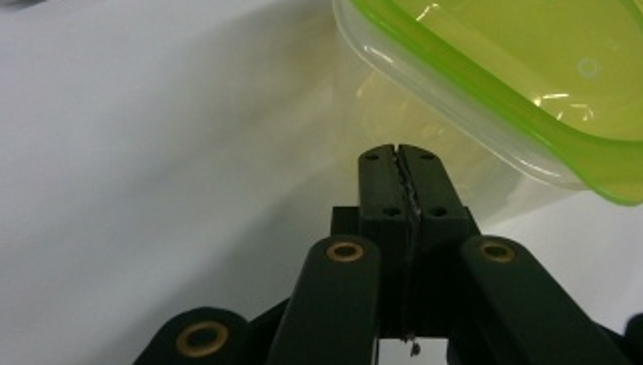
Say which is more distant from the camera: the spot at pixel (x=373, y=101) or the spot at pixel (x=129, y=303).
The spot at pixel (x=373, y=101)
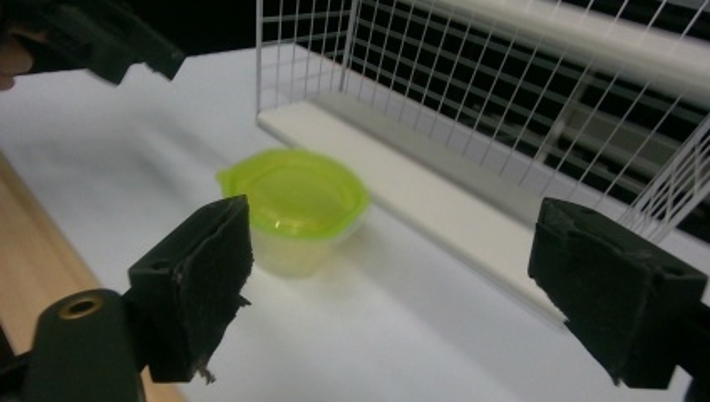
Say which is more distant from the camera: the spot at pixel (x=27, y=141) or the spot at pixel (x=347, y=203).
The spot at pixel (x=27, y=141)
